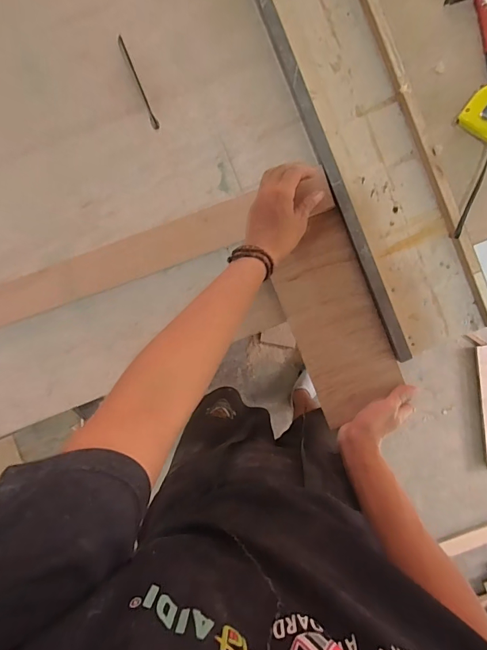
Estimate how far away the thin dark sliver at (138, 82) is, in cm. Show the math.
Opposite edges: (117, 37), (158, 130)
Actual size ≈ 15.6 cm
Size in pixels = √((158 − 117)² + (130 − 37)²) = 102 px
Focal length ≈ 380 px
Distance = focal length × actual size ÷ size in pixels = 380 × 15.6 ÷ 102 = 58.1 cm
